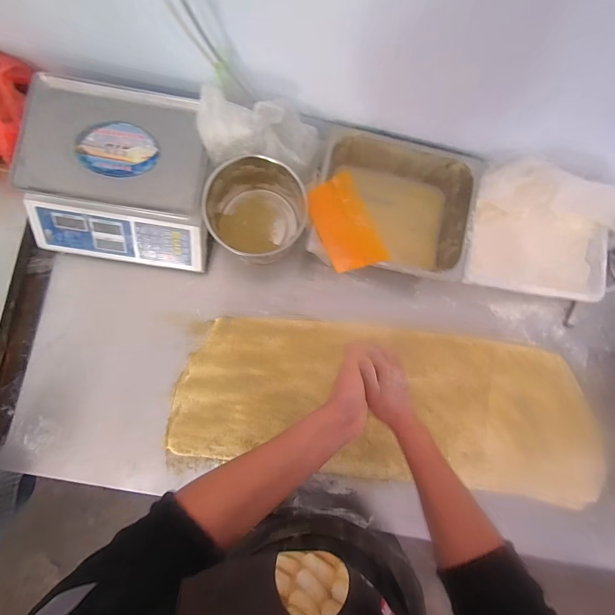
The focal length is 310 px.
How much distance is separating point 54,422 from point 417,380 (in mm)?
794

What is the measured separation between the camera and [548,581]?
1547mm

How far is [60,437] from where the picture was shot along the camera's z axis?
646 millimetres

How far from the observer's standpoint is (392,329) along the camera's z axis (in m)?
0.71

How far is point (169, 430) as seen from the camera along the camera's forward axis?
24.99 inches

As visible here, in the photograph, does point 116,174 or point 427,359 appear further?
point 427,359

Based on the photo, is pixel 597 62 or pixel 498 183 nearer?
pixel 498 183

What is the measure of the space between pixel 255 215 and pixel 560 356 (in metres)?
0.78

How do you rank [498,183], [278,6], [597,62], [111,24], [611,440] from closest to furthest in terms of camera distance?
[278,6]
[498,183]
[611,440]
[597,62]
[111,24]

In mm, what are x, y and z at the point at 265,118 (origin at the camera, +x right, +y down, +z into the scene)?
(-77, -338, 580)

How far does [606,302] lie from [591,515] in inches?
19.45

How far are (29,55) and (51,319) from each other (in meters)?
0.55

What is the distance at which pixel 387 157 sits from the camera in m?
0.70

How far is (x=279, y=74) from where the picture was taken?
2.070 ft

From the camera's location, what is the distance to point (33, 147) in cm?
57.9

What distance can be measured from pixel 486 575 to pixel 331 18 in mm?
898

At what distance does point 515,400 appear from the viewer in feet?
2.34

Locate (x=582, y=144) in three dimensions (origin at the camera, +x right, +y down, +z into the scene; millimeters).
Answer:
(971, -574, 1160)

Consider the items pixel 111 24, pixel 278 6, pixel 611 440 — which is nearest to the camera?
pixel 278 6

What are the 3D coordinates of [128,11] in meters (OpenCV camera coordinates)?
(-0.687, -1.130, 1.247)

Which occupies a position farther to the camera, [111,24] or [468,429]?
[111,24]

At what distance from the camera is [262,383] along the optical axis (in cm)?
66.5

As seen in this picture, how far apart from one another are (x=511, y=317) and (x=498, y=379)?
154 millimetres
